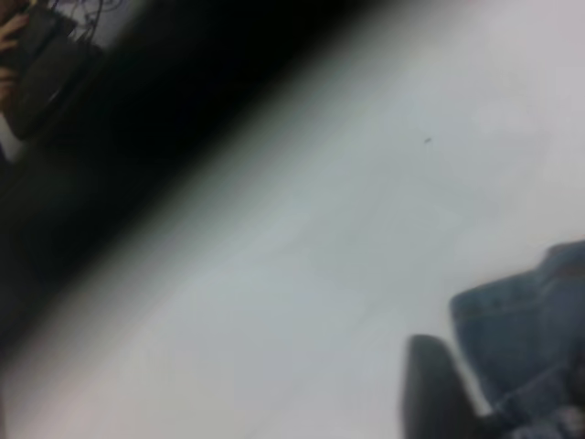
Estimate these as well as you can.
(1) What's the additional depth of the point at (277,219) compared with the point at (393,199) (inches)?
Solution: Approx. 2.3 inches.
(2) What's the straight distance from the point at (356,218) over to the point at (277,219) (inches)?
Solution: Approx. 2.8 inches.
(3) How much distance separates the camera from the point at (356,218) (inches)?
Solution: Approx. 14.4 inches.
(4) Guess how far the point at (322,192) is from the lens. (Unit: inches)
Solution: Approx. 15.7 inches.
